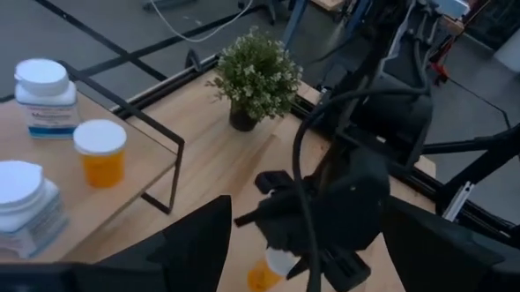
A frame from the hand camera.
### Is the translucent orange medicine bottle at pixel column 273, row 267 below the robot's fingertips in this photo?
Yes.

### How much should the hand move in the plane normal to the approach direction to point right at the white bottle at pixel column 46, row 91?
Shift 25.1 centimetres left and 2.5 centimetres up.

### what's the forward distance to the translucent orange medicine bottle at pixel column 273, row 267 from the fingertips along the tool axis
About 20.8 centimetres, forward only.

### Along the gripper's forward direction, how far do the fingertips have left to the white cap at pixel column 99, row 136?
Roughly 17.3 centimetres ahead of the tips.

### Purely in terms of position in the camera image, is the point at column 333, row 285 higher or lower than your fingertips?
In the camera image, the point at column 333, row 285 appears lower than the fingertips.

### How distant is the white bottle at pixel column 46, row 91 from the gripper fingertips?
Estimated at 31.8 centimetres.

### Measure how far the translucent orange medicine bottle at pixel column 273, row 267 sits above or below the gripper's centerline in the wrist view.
Just 20.5 centimetres down.

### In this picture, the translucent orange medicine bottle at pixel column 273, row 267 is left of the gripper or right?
Should be left.

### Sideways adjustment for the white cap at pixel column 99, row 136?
Roughly 19.3 centimetres left.

